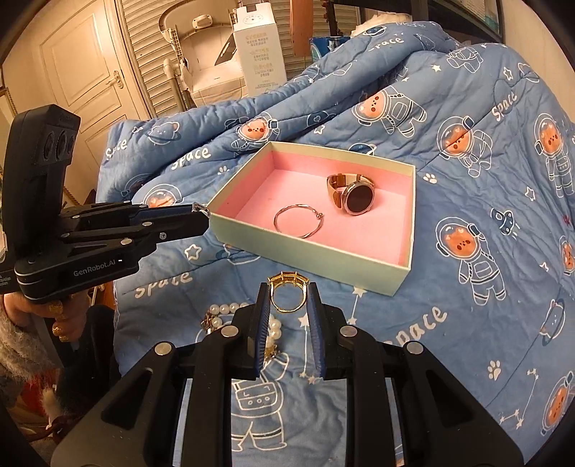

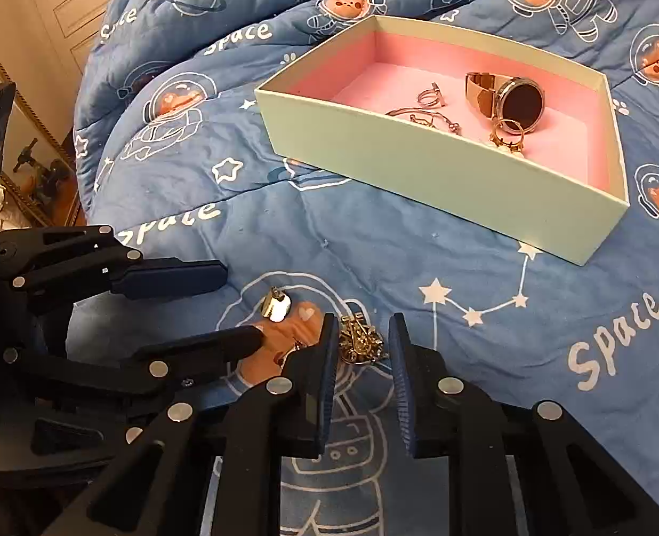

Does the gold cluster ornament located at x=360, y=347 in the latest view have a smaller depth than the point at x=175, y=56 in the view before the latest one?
Yes.
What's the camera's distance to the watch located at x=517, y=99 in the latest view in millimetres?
Approximately 163 mm.
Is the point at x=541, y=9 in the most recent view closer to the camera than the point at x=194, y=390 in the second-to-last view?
No.
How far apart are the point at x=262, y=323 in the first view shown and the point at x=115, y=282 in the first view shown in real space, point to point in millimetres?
Approximately 258 mm.
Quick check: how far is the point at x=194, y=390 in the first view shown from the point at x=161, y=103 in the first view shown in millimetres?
Approximately 1545 mm.
